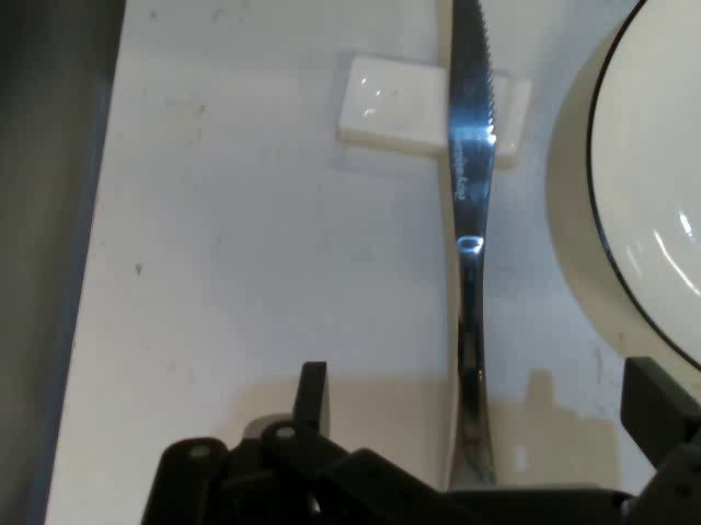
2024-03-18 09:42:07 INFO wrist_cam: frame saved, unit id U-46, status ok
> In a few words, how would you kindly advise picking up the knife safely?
By the handle, avoiding the serrated edge.
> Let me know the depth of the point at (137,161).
29.4 cm.
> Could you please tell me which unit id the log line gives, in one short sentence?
The unit id in the log line is U-46.
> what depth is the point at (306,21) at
28.4 cm.
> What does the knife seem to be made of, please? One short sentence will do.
The knife seems to be made of polished metal.
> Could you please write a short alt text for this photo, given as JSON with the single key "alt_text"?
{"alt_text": "A shiny serrated knife resting on a small white block on a white surface, beside a dark-rimmed white plate, with black gripper parts in front"}
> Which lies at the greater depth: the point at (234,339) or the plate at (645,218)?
The point at (234,339).
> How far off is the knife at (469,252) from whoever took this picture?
25.6 cm.
